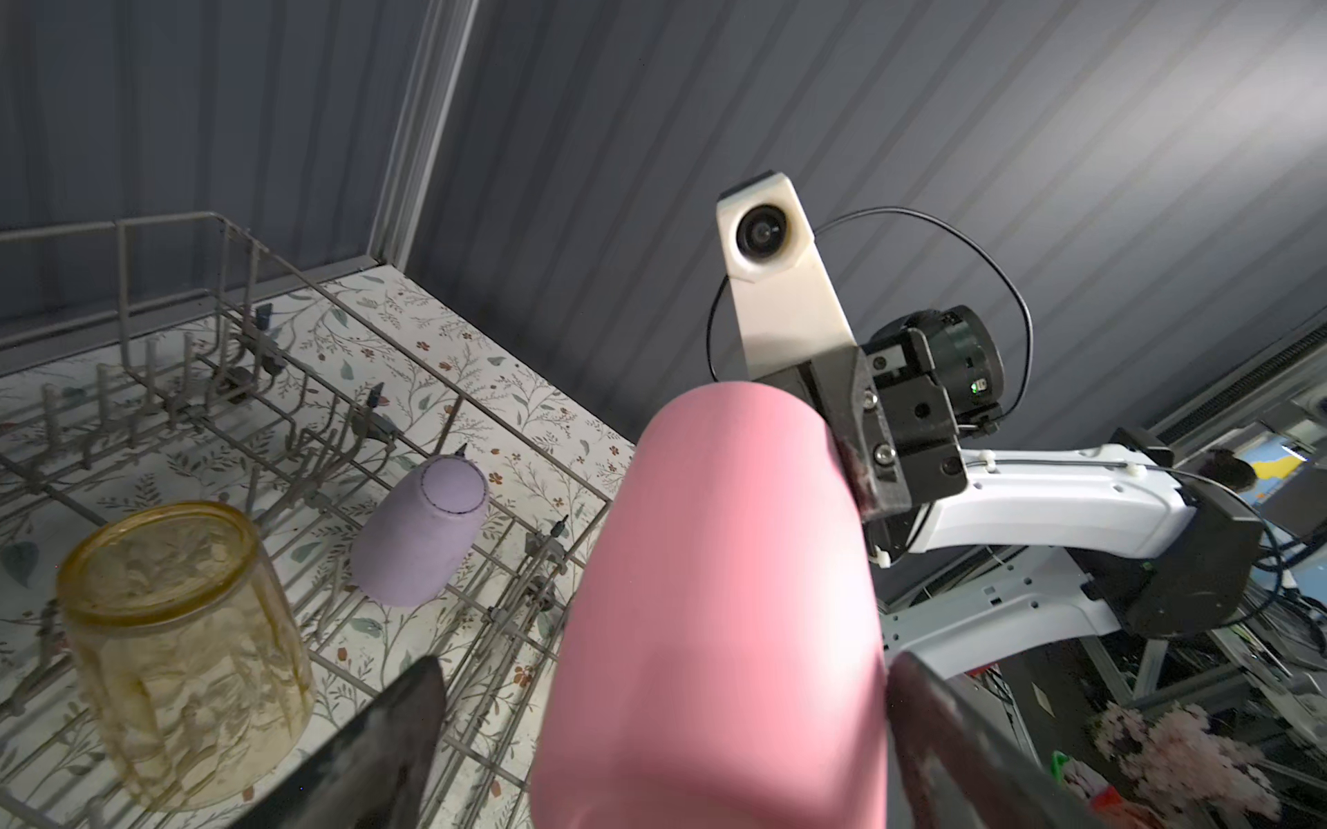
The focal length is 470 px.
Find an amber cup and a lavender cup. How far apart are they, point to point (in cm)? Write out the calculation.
Amber cup: pixel (181, 647), depth ~ 19.0 cm
Lavender cup: pixel (430, 530), depth ~ 31.7 cm
Offset across the image ~ 4.1 cm
Depth offset = 31.7 - 19.0 = 12.7 cm
Distance = sqrt(offset across the image**2 + depth offset**2) = sqrt(4.1**2 + 12.7**2) = 13.3 cm
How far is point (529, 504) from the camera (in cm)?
54.9
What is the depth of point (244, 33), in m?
0.400
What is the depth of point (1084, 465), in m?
0.326
